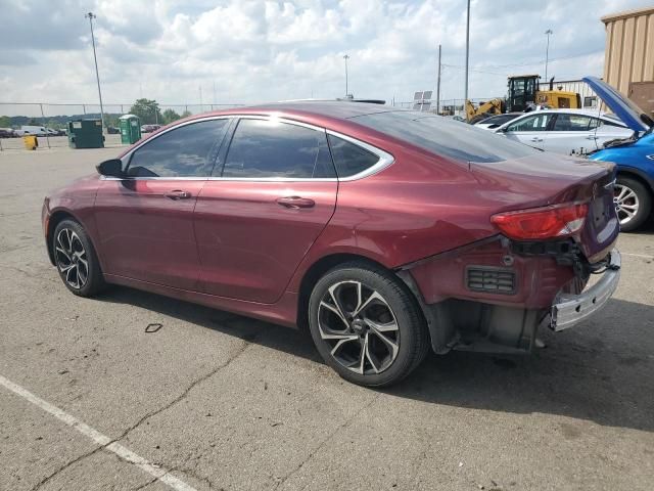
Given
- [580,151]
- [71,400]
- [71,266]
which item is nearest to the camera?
[71,400]

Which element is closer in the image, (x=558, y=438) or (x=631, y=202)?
(x=558, y=438)

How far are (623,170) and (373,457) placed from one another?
560cm

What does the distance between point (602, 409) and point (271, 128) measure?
2.60m

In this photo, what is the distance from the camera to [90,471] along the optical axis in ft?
8.11

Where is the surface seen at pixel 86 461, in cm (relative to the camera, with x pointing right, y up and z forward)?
(-117, -105, 254)

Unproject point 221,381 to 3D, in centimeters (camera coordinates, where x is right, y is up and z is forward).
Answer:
(-67, -85, 328)

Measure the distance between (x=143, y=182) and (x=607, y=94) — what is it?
472cm

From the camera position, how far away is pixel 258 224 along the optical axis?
3334 millimetres

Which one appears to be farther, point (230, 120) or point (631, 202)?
point (631, 202)

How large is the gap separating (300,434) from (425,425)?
662 mm

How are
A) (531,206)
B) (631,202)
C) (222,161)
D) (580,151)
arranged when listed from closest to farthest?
(531,206) < (222,161) < (631,202) < (580,151)

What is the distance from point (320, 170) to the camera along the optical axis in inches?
126

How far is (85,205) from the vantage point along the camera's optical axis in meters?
4.48

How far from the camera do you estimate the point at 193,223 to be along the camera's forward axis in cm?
368

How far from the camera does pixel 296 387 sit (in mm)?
3180

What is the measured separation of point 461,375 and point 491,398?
287 millimetres

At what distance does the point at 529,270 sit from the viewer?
100 inches

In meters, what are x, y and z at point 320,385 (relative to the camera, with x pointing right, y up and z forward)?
(-0.04, -0.86, 3.21)

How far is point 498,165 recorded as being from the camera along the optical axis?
2.94m

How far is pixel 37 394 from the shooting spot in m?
3.17

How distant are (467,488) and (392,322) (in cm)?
96
